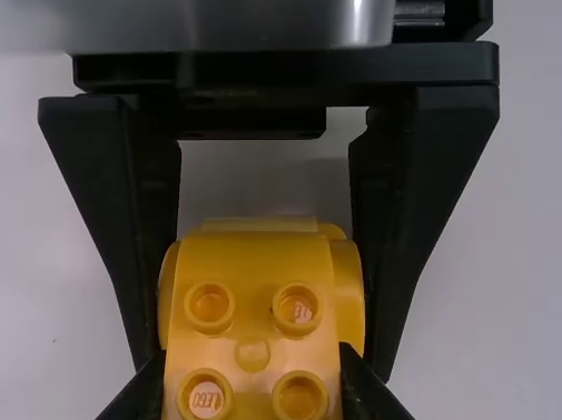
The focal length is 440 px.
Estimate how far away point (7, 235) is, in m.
0.153
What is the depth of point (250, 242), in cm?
9.1
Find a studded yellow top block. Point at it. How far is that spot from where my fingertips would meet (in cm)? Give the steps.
Where the fingertips would meet: pixel (251, 372), depth ≈ 9.5 cm
Studded yellow top block: pixel (259, 297), depth ≈ 8.4 cm
Ahead = object depth - fingertip depth = 8.4 - 9.5 = -1.1 cm
Right of the fingertips ≈ 0.2 cm
Down from the fingertips ≈ -1.9 cm
Total distance = √(ahead² + right² + down²) = √((-1.1)² + 0.2² + (-1.9)²) = 2.2 cm
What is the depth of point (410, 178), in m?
0.086
